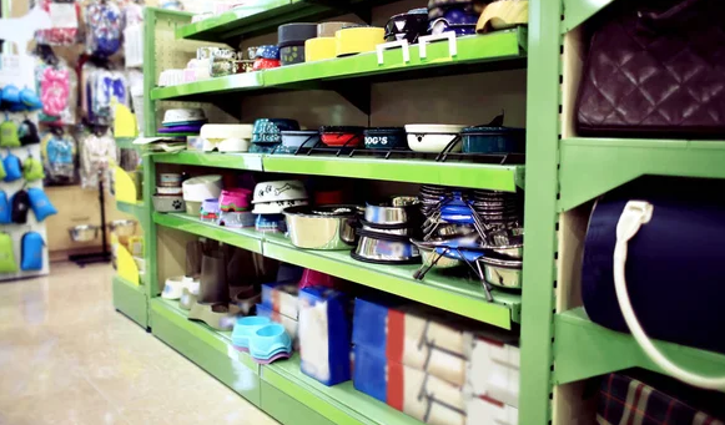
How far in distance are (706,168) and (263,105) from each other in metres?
2.81

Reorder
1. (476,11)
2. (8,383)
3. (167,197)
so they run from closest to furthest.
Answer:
1. (476,11)
2. (8,383)
3. (167,197)

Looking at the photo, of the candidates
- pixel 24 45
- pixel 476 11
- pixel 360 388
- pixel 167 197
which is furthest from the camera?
pixel 24 45

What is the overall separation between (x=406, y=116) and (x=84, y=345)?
2.26 m

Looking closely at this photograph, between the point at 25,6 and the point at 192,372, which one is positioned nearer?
the point at 192,372

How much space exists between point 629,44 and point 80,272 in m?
5.26

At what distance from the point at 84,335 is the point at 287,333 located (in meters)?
1.65

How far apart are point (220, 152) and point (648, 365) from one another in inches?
88.3

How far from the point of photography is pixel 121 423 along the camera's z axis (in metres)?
2.54

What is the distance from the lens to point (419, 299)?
1895 mm

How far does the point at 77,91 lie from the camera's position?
19.9 ft

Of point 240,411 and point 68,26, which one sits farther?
point 68,26

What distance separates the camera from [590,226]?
54.8 inches

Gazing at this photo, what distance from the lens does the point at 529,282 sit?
1.59m

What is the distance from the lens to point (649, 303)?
4.21 feet

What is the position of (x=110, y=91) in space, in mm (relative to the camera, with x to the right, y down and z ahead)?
(-2473, -1188, 6034)

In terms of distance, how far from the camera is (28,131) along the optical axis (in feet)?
16.8

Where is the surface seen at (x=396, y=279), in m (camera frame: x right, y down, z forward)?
(0.11, 0.22, 1.98)

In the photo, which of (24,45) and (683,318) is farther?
(24,45)

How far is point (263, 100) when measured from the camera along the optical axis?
3.66 m

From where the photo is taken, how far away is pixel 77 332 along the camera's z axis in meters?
3.73

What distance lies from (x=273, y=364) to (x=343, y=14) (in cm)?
164

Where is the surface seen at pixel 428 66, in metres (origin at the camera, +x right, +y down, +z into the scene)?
(0.22, -0.49, 2.07)
